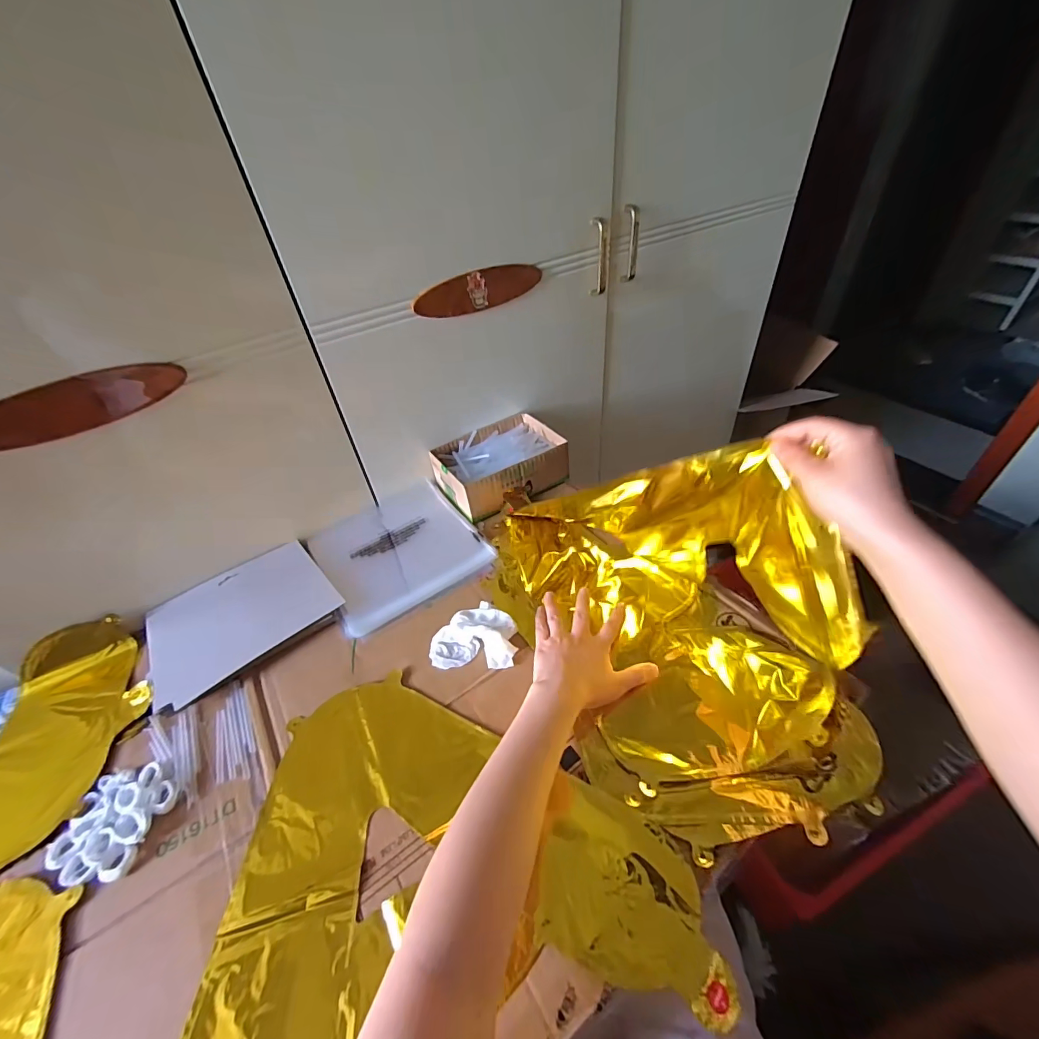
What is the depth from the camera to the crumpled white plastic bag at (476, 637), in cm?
50.1
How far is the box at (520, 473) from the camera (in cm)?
70.7
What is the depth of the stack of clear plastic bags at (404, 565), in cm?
63.3
